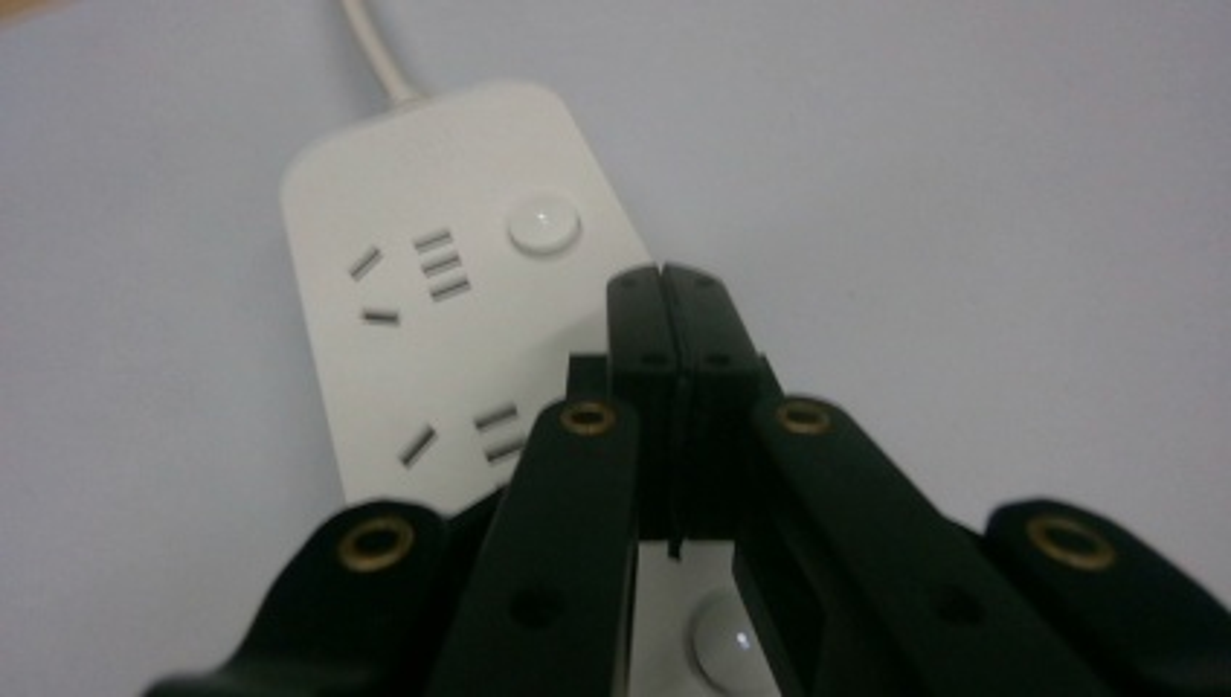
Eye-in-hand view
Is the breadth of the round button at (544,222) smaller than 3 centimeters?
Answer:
Yes
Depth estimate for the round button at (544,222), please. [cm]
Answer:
13
